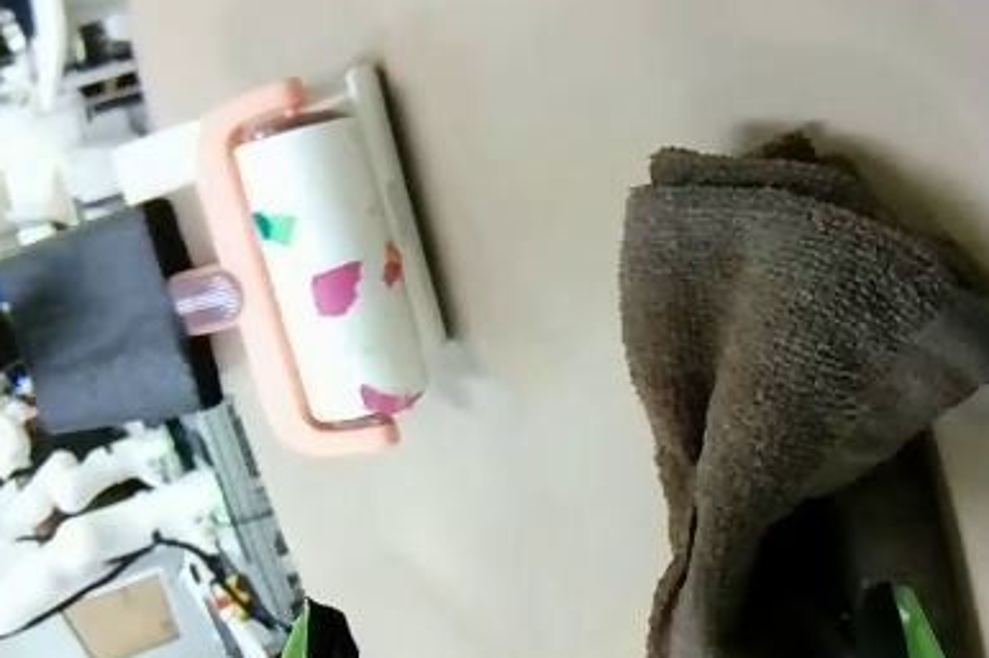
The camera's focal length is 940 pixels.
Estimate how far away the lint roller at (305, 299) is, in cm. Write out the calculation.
Physical size ≈ 13.1 cm
Edge pixels: (251, 95), (346, 452)
Size in pixels = √((346 - 251)² + (452 - 95)²) = 369 px
Depth = focal length × physical size / size in pixels = 940 × 13.1 / 369 = 33.4 cm
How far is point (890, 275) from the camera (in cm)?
14.3
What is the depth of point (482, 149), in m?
0.287
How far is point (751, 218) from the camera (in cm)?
15.7
